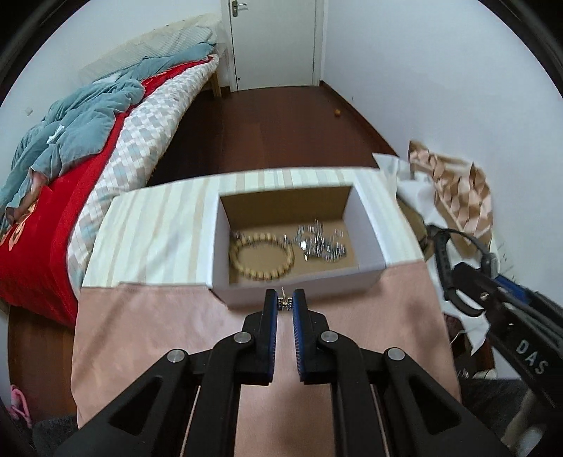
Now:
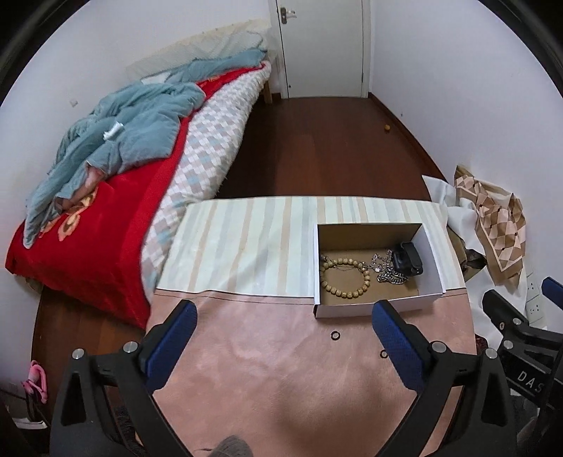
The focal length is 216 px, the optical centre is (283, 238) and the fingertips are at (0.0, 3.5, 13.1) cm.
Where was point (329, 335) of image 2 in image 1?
[241, 323]
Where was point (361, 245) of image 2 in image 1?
[283, 218]
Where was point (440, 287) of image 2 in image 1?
[382, 259]
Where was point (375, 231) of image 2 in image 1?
[297, 200]
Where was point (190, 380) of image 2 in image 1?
[111, 382]
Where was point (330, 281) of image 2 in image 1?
[244, 261]
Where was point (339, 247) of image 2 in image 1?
[256, 222]
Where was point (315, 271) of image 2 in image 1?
[212, 248]
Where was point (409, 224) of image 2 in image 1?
[336, 187]
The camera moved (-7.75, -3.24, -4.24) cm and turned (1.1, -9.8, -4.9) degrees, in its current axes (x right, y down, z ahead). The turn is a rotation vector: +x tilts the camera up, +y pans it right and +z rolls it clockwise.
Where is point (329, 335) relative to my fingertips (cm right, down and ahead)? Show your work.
In image 1: (241, 323)
Lens distortion: too large to triangulate
Depth by eye ≈ 28.2 cm
Right of the camera ≈ 6.6 cm
Down from the camera ≈ 13.7 cm
Offset = (right, down, depth) − fingertips = (6.6, 13.7, 28.2) − (0.0, 3.5, 13.1) = (6.6, 10.2, 15.1) cm
Between the fingers? no
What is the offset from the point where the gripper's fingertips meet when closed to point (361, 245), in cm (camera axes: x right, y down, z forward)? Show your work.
In image 1: (283, 218)
Lens distortion: too large to triangulate
Depth by eye ≈ 34.1 cm
Right of the camera ≈ 13.0 cm
Down from the camera ≈ 1.1 cm
Offset = (right, down, depth) − fingertips = (13.0, 1.1, 34.1) − (0.0, 3.5, 13.1) = (13.0, -2.4, 21.0) cm
Between the fingers? no
